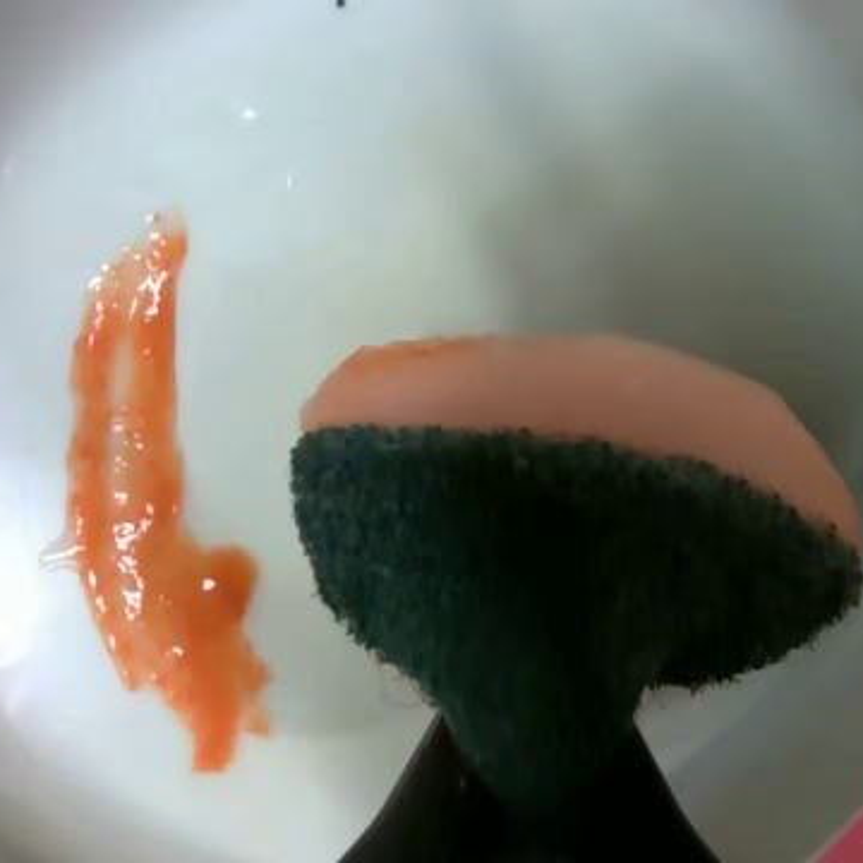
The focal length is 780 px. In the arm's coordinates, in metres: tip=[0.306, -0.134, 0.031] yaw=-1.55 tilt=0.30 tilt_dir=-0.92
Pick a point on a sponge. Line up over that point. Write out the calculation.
Sponge: pixel (574, 564)
Where the gripper would land: (475, 563)
Error right in the image ≈ -0.001 m
Error up in the image ≈ 0.028 m
Image right, in the arm's axes = (cos(yaw), sin(yaw)) = (cos(-1.55), sin(-1.55)) = (0.021, -1.000)
Image up, in the arm's axes = (-sin(yaw), cos(yaw)) = (1.000, 0.021)
Move = error right · image right + error up · image up = -0.001 · (0.021, -1.000) + 0.028 · (1.000, 0.021) = (0.028, 0.002) m
Target = tip + move = (0.306, -0.134) + (0.028, 0.002) = (0.334, -0.132) m
Distance to move = √(0.028² + 0.002²) = 0.028 m
Lined up to begin with (within 0.02 m)? 0.028 ≥ 0.02, so no
